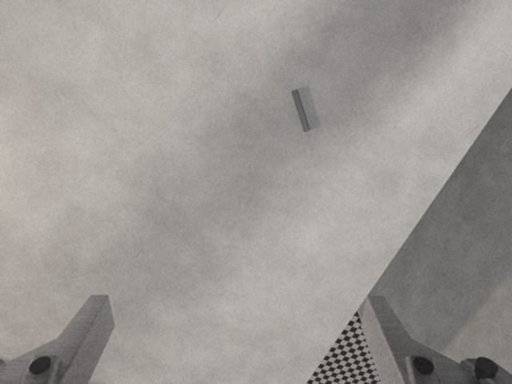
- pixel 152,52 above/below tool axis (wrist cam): 6 centimetres up
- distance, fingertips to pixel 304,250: 34 centimetres
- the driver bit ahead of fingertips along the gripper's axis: 28 centimetres
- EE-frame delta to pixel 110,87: 14 centimetres to the left / 2 centimetres up / 29 centimetres forward
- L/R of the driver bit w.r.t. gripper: right
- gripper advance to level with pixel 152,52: 29 centimetres
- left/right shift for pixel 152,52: 10 centimetres to the left
